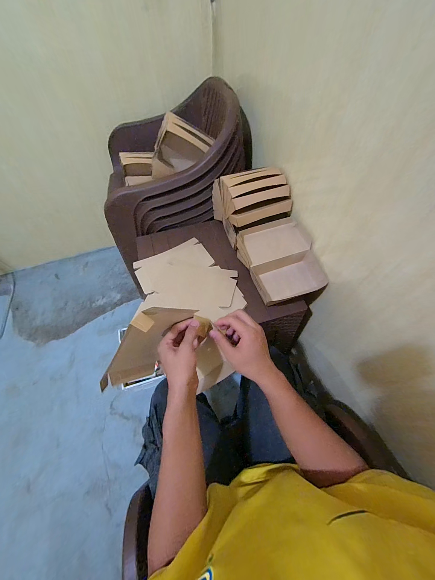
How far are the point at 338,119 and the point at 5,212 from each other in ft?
6.07

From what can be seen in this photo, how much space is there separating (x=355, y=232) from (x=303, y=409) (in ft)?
1.24

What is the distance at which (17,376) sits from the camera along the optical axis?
3.858ft

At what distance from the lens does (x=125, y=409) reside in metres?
1.03

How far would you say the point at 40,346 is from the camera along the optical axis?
1.24 metres

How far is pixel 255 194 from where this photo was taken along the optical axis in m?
0.64

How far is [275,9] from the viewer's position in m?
0.56

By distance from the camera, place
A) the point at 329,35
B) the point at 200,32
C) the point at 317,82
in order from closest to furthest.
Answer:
the point at 329,35
the point at 317,82
the point at 200,32

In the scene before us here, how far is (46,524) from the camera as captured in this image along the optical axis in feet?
2.79

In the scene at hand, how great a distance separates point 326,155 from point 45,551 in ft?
5.25

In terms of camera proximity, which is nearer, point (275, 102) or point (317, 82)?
point (317, 82)

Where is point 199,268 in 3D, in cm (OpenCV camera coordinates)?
(-5.9, -7.0, 70.3)

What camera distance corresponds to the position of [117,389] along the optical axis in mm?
1057

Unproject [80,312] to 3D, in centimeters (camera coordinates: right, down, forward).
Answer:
(-84.2, 14.0, 133.6)

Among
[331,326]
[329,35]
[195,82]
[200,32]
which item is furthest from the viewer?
[195,82]

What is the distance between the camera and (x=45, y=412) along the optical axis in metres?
1.05

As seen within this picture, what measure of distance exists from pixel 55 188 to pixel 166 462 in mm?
1688

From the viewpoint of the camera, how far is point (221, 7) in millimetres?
804

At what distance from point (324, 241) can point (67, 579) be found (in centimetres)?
143.7

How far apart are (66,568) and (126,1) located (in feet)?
7.02

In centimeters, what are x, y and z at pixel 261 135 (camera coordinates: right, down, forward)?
(15.3, -53.2, 74.9)

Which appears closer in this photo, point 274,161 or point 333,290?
point 333,290

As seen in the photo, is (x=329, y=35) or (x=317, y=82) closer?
(x=329, y=35)
